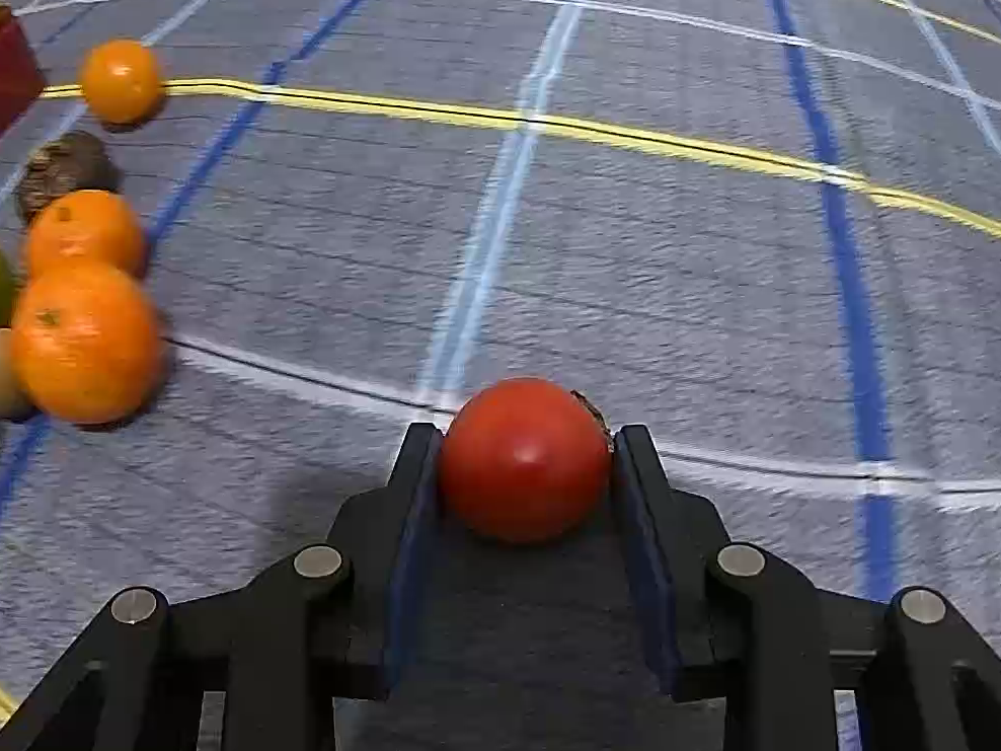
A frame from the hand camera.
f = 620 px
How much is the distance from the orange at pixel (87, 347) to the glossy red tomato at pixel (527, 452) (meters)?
I'd say 0.099 m.
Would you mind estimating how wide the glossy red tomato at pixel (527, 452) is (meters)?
Best guess: 0.029 m.
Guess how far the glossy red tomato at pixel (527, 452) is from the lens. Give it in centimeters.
I'd estimate 10.1 cm.
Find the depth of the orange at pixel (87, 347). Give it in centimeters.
11.3 cm or so.
